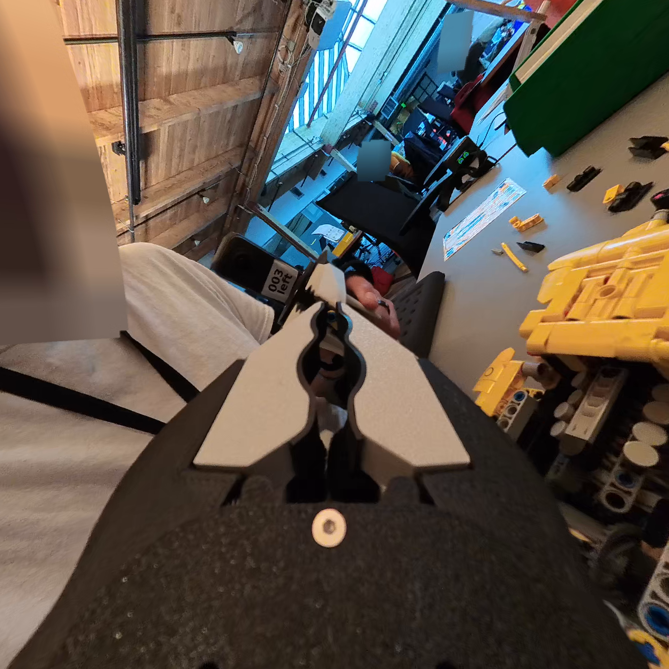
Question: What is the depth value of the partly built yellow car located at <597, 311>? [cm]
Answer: Around 10.6 centimetres.

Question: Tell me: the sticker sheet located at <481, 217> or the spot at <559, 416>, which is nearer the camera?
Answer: That's the spot at <559, 416>.

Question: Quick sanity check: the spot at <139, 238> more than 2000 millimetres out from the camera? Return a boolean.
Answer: True

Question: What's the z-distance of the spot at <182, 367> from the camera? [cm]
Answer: It's 31.2 centimetres away.

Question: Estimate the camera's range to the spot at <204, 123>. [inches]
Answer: The spot at <204, 123> sits about 158.3 inches away.

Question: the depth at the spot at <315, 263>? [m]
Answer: About 0.262 metres.

